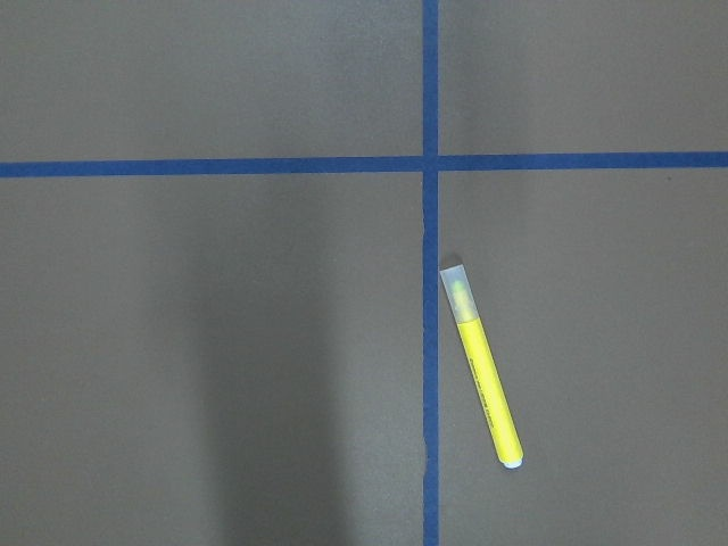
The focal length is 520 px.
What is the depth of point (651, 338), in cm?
34.4
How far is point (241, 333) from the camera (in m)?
0.356
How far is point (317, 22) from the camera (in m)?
0.344
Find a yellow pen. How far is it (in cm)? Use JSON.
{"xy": [509, 449], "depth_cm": 34.2}
